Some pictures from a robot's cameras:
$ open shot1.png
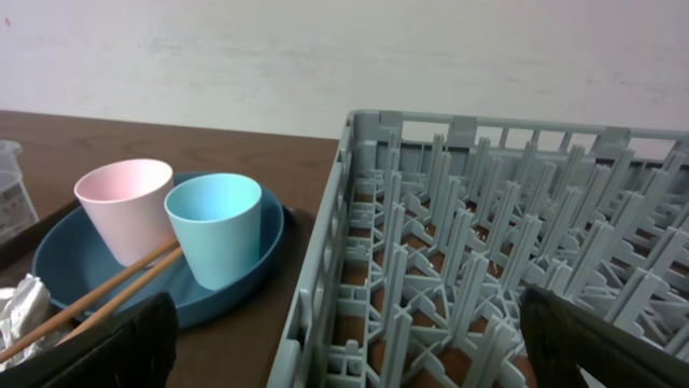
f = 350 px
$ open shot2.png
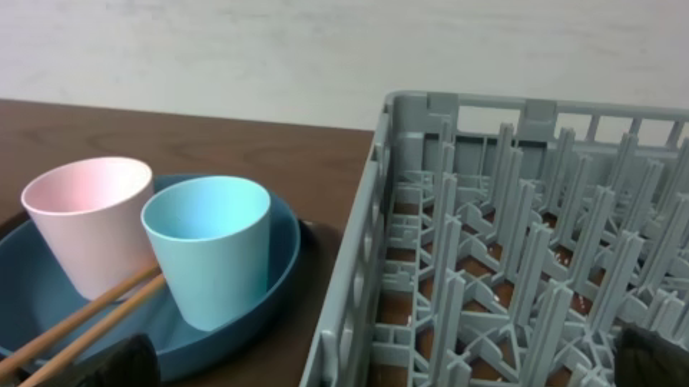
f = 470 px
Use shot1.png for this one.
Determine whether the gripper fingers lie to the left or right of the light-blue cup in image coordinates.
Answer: Right
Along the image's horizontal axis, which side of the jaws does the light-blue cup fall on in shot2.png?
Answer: Left
